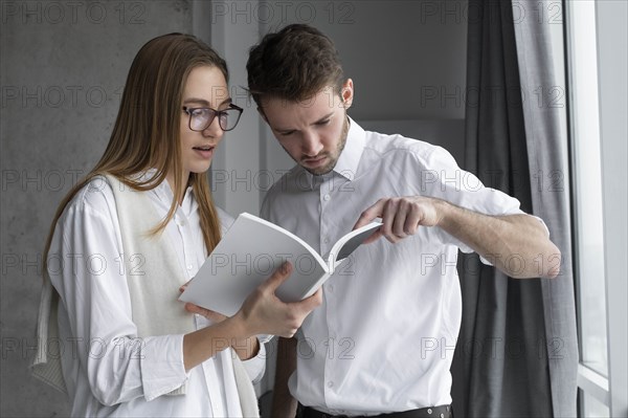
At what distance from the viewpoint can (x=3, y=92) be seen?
3.66 meters

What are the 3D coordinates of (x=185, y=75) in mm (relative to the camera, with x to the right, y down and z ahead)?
(-283, -294, 1691)

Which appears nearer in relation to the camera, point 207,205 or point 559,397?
point 207,205

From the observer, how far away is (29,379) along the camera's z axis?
3611 millimetres

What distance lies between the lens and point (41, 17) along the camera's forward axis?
12.1ft

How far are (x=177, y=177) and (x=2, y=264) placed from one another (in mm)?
2290

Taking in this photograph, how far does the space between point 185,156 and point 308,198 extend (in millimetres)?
379

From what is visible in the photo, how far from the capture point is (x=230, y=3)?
3637 mm

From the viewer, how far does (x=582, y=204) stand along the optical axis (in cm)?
283

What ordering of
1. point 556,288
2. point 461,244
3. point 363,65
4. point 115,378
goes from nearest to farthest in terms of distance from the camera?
point 115,378 → point 461,244 → point 556,288 → point 363,65

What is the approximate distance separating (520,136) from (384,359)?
137 centimetres

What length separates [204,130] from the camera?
5.68 ft

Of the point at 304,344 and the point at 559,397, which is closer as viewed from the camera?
the point at 304,344

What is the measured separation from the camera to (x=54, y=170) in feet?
12.0

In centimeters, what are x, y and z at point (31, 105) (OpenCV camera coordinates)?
(-135, -50, 367)

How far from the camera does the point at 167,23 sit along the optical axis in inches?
145

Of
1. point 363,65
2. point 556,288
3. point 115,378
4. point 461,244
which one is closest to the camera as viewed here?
point 115,378

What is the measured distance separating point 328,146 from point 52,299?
2.34 ft

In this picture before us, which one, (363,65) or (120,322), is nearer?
(120,322)

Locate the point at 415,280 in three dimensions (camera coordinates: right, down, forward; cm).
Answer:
(25, 17, 186)

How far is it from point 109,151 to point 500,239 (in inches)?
35.0

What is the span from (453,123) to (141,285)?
8.01 ft

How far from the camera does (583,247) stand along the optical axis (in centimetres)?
283
